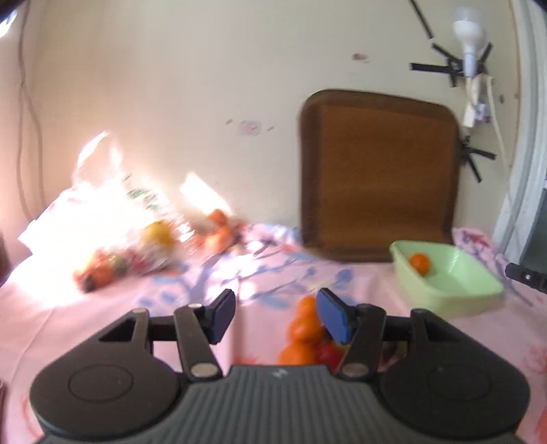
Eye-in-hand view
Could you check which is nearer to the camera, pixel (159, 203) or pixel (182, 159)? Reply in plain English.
The nearer one is pixel (159, 203).

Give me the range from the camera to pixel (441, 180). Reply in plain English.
It's roughly 0.487 meters from the lens.

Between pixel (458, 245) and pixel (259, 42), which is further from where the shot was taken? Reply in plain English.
pixel (458, 245)

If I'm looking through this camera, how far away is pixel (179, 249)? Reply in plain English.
About 0.380 meters from the camera.

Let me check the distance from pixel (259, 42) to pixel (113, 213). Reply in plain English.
Around 0.386 meters, point to point.

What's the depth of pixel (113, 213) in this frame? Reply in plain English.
Approximately 0.332 meters.

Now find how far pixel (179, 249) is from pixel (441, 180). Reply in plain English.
Roughly 0.557 meters.

